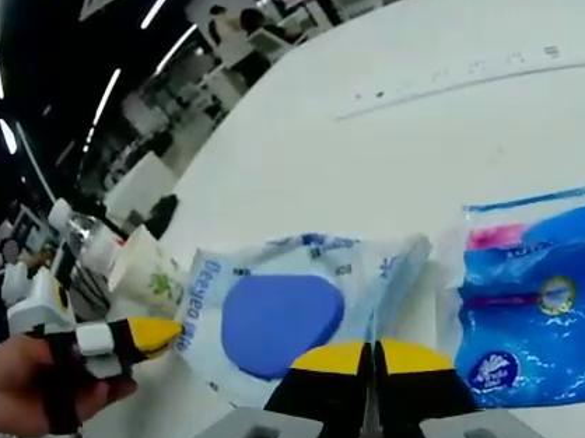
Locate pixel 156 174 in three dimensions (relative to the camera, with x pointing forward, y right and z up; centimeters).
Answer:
(183.5, -93.4, 27.7)

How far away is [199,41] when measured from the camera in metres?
3.73

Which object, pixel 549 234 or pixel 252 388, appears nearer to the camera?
pixel 549 234

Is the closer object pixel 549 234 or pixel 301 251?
pixel 549 234

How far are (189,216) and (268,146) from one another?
0.17 m

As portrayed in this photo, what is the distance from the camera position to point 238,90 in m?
3.52

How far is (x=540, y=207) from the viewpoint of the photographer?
120 mm

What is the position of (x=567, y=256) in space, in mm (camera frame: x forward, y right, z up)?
(79, 107, -18)

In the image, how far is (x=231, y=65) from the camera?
284.5cm

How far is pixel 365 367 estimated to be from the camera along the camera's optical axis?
0.09m

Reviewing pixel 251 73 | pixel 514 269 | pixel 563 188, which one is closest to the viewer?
pixel 514 269

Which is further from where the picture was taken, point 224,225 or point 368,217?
point 224,225

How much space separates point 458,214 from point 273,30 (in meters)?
2.71

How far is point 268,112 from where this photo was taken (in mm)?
536

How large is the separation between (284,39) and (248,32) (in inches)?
13.91

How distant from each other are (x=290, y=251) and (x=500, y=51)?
30.1cm

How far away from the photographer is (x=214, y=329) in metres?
0.22

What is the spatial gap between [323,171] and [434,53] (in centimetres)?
22.1

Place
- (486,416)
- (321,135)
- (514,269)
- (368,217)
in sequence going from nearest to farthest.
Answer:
(486,416)
(514,269)
(368,217)
(321,135)

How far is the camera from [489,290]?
0.311ft

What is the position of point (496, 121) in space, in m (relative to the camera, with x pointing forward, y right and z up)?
(0.177, 0.151, 0.075)

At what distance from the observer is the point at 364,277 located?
15.3 centimetres

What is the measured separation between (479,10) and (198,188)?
57.4 centimetres
